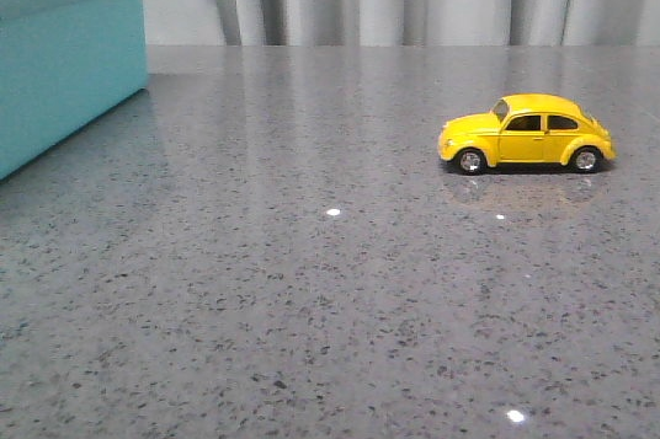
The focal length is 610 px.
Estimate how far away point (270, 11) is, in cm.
84.4
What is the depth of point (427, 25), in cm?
79.7
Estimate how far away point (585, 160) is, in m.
0.357
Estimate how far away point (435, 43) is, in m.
0.786
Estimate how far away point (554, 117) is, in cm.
35.3
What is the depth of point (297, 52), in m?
0.768
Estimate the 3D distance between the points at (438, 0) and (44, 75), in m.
0.509
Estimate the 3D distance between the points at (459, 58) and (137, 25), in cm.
39.2
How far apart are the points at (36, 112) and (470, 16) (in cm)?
51.4
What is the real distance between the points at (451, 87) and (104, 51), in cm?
44.2
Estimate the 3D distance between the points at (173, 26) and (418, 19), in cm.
31.4
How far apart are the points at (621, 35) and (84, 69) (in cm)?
64.1
